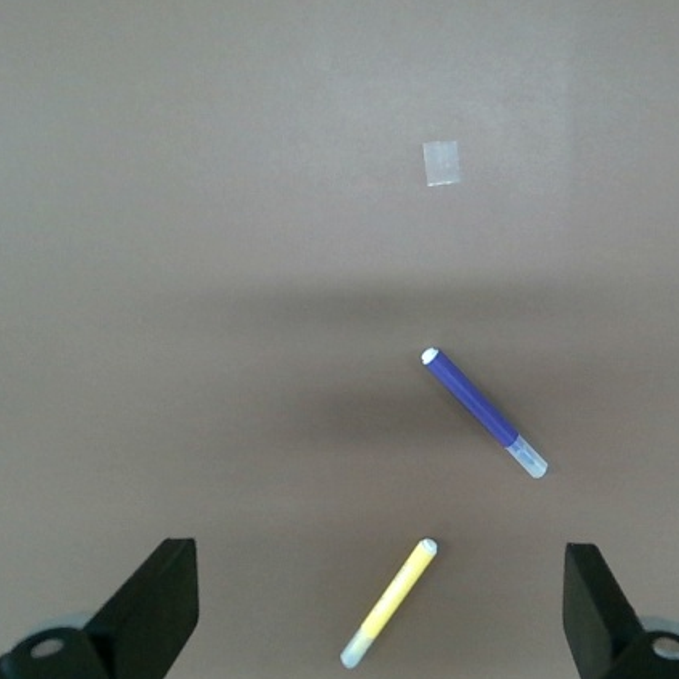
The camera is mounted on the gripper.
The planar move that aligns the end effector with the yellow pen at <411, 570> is 0.001m to the right and 0.167m down.
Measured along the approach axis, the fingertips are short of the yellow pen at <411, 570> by 0.322m.
